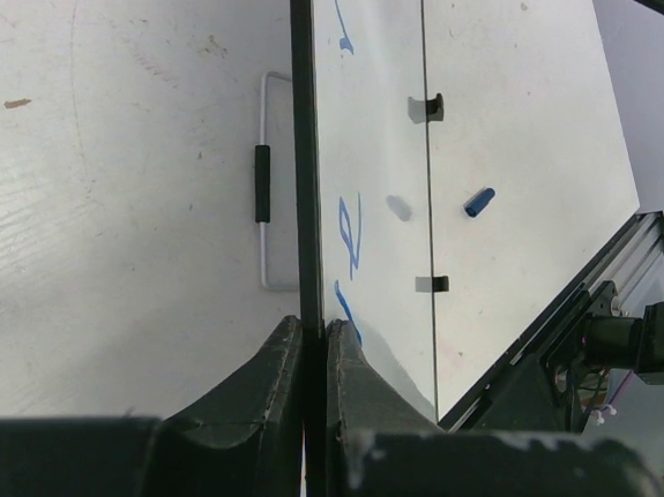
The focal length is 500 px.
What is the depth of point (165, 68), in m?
0.30
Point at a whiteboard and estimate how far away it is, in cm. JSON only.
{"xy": [350, 180], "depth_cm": 17.2}
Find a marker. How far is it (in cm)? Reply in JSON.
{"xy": [479, 201], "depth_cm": 48.9}
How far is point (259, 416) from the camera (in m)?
0.08
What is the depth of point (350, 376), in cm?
9.8
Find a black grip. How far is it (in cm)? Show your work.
Location: (261, 151)
Edges: (262, 144), (262, 221)
Span in the image = 221 - 144 = 77 px
True span ≈ 5.3 cm
Distance from the camera = focal length · true span / span in the image = 500 · 5.3 / 77 = 34.4 cm
